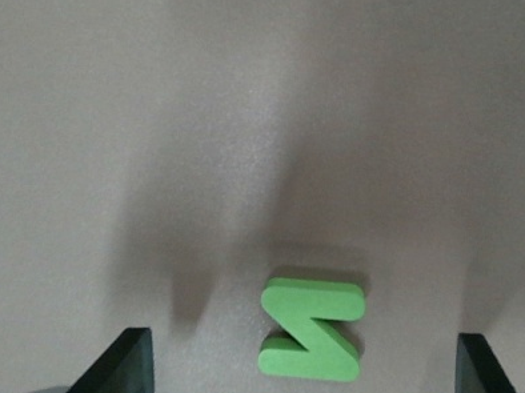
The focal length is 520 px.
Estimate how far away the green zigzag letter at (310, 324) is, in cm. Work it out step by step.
Real size ≈ 3.2 cm
Opposite edges: (306, 379), (315, 280)
Apparent size = sqrt((315 - 306)^2 + (379 - 280)^2) = 99 px
Distance = focal length * real size / apparent size = 520 * 3.2 / 99 = 16.8 cm
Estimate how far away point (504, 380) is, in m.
0.121
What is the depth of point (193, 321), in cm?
16.7
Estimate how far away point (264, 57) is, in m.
0.153
